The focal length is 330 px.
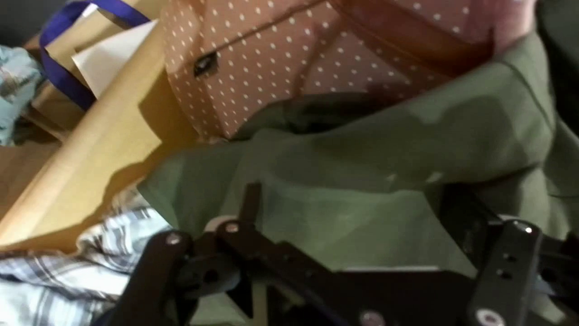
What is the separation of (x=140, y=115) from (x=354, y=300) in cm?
40.8

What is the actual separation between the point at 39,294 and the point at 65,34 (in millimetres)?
427

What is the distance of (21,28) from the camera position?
0.602m

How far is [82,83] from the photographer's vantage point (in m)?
0.567

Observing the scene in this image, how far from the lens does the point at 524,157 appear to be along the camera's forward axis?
147 mm

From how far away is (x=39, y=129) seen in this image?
2.043 feet

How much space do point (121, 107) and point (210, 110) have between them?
0.116 meters

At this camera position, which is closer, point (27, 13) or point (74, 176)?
point (74, 176)

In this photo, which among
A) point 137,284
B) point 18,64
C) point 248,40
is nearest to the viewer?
point 137,284

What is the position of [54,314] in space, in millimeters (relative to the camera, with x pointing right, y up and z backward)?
(-256, -162, -359)

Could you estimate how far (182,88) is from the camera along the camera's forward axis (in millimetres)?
379

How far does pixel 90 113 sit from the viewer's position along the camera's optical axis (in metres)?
0.395

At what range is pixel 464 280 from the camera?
0.092 m

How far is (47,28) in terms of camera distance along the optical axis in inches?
23.10

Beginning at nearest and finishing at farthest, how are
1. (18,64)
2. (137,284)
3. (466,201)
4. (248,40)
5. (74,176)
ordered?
1. (137,284)
2. (466,201)
3. (248,40)
4. (74,176)
5. (18,64)

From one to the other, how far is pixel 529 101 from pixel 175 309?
0.159 meters

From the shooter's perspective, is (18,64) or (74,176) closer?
(74,176)

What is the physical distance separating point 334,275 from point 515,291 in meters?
0.042

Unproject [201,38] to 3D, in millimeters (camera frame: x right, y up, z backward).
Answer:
(-88, 122, -325)

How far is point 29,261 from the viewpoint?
35.1cm

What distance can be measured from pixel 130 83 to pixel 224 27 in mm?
178

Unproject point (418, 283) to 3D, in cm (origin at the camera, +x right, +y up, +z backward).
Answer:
(3.5, -3.3, -9.1)

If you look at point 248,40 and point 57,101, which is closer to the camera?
point 248,40
